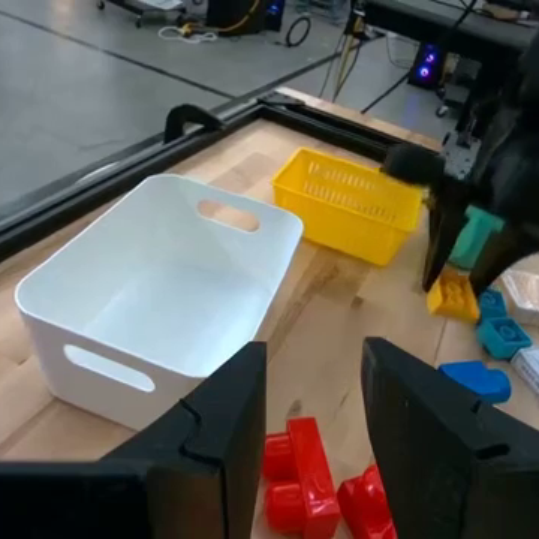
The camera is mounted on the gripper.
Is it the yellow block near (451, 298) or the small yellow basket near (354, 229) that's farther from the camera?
The small yellow basket, I'd say.
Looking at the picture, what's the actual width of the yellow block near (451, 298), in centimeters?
roughly 3.6 cm
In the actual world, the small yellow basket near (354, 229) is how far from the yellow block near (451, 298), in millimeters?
I'd say 137 mm.
